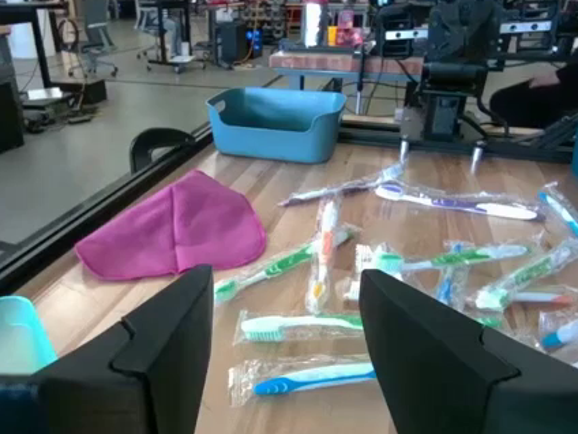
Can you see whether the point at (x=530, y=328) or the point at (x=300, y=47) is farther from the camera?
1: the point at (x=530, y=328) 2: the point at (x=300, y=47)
2
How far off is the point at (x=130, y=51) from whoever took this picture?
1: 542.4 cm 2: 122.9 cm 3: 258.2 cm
1
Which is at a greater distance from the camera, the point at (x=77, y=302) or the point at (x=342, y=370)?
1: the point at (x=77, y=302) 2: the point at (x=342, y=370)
1
